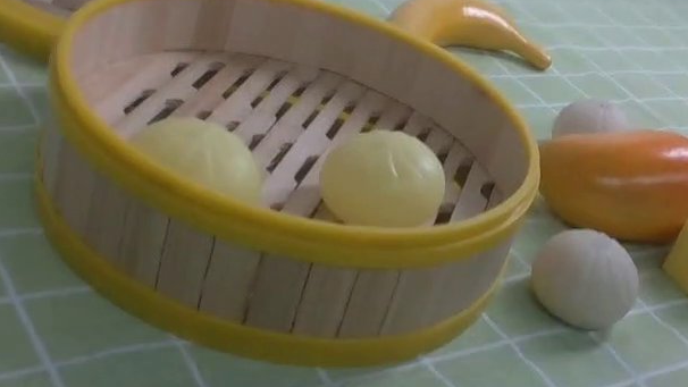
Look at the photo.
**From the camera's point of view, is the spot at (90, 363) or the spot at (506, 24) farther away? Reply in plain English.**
Of the two, the spot at (506, 24) and the spot at (90, 363), the farther is the spot at (506, 24).

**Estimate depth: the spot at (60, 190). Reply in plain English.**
The spot at (60, 190) has a depth from the camera of 0.421 meters.

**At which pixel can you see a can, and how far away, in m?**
This image doesn't seem to have a can in it.

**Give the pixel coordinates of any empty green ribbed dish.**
This photo doesn't show any empty green ribbed dish.

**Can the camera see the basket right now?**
yes

